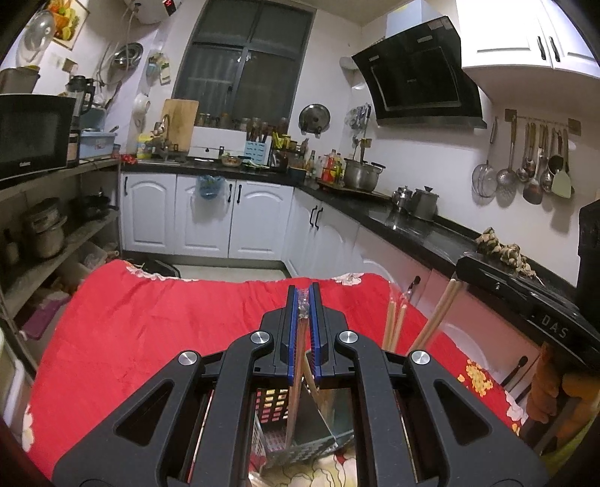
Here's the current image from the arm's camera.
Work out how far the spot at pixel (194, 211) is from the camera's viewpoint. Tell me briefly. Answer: Depth: 1.43 m.
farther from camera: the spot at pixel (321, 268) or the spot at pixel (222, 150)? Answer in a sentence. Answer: I think the spot at pixel (222, 150).
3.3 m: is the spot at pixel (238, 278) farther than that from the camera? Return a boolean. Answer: false
